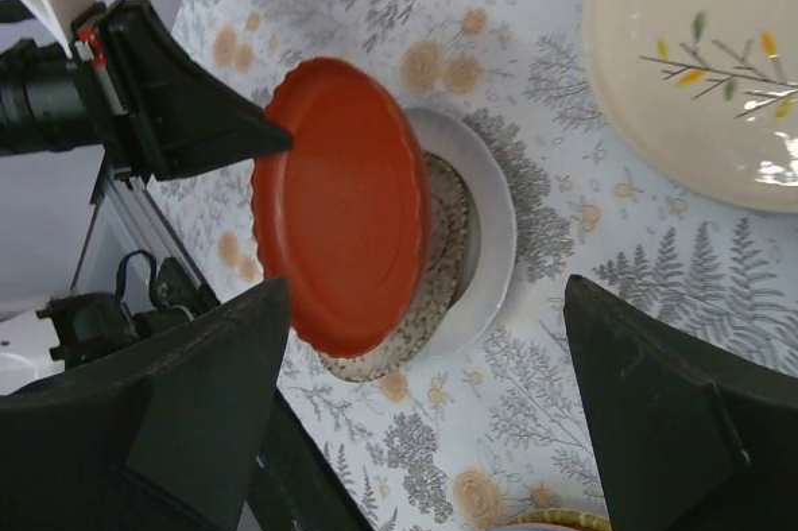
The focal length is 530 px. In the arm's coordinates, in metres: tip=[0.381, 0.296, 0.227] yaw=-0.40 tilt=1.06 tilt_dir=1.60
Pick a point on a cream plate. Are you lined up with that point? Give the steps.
Cream plate: at (728, 39)
Spot straight below the gripper: (637, 265)
Error right in the image ≈ 0.055 m
Error up in the image ≈ 0.113 m
Image right, in the arm's axes = (cos(yaw), sin(yaw)) = (cos(-0.40), sin(-0.40)) = (0.921, -0.389)
Image up, in the arm's axes = (-sin(yaw), cos(yaw)) = (0.389, 0.921)
Move = error right * image right + error up * image up = 0.055 * (0.921, -0.389) + 0.113 * (0.389, 0.921) = (0.095, 0.083) m
Target = tip + move = (0.381, 0.296) + (0.095, 0.083) = (0.476, 0.379) m
Distance to move = sqrt(0.095^2 + 0.083^2) = 0.126 m
Lined up (within 0.02 m)? 0.126 >= 0.02, so no
